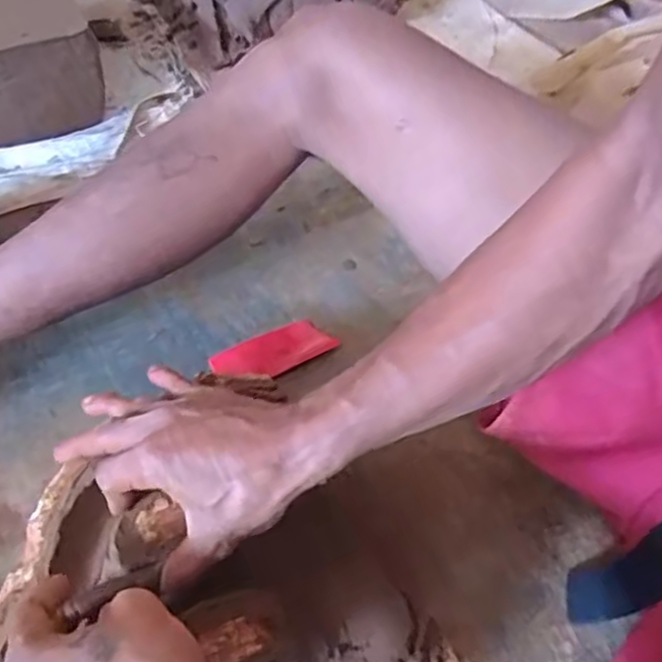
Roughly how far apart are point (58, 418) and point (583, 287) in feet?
1.35

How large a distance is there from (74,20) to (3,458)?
757mm

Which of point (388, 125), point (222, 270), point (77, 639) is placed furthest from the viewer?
point (222, 270)

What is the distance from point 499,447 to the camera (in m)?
0.54

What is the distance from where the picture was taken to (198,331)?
23.50 inches

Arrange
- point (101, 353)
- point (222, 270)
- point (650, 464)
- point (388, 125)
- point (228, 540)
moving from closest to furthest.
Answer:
point (228, 540), point (650, 464), point (388, 125), point (101, 353), point (222, 270)

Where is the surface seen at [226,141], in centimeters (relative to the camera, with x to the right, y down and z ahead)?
(-8.1, -14.3, 50.4)

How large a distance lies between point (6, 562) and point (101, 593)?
0.12 meters

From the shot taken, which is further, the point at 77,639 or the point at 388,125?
the point at 388,125

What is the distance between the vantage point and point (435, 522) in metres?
0.49

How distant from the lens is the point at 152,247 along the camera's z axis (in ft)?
1.59

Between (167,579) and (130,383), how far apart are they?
22.4cm

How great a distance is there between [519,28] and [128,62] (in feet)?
1.77

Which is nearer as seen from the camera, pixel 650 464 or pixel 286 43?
pixel 650 464

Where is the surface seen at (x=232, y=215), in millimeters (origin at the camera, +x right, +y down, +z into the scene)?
(-79, -90, 518)

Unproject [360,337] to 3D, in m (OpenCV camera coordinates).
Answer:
(0.024, 0.007, 0.605)

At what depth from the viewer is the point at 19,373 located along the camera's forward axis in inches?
22.28

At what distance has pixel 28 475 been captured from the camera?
502 mm

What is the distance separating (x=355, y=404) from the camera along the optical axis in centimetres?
37.1

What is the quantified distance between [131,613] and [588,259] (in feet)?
0.95

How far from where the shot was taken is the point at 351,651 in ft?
1.31

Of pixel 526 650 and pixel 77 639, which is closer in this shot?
pixel 77 639

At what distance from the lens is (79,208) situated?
47.8cm
